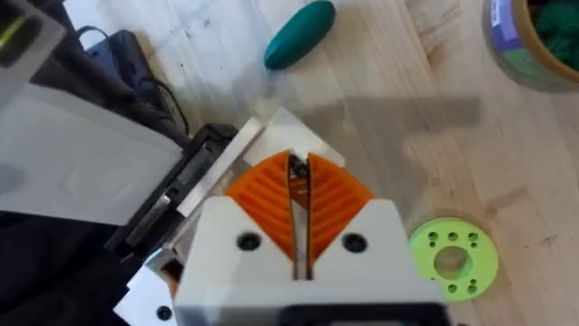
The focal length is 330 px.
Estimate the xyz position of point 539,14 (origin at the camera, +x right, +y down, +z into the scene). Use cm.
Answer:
(20.7, -12.1, 27.7)

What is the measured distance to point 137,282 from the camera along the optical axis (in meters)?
0.22

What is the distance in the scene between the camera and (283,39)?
1.108 ft

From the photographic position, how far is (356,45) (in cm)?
35.2

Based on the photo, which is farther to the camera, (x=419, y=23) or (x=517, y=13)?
(x=419, y=23)

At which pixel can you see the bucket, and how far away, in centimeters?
[534,45], 24.0 centimeters

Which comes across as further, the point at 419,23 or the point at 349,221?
the point at 419,23

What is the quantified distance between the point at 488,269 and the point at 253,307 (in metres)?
0.34

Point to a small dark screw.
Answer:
[297,167]

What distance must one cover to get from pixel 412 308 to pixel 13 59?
14.8 centimetres

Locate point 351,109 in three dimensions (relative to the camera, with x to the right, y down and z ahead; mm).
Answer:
(63, -54, 362)

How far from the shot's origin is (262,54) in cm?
37.0

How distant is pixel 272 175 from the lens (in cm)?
15.4

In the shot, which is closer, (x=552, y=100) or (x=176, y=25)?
(x=552, y=100)

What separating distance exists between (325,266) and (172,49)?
1.182 ft

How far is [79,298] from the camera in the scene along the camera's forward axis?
1.00 m

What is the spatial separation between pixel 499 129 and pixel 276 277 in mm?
330

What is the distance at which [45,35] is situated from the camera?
0.12m

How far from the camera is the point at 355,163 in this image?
1.211ft
